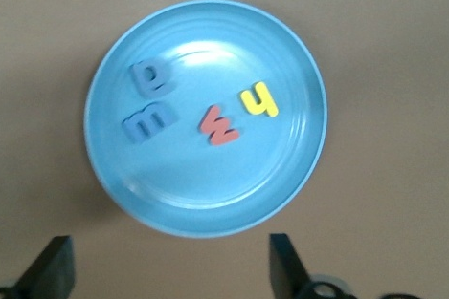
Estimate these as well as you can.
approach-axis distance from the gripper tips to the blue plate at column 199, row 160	15.8 cm.
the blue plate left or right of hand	Right.
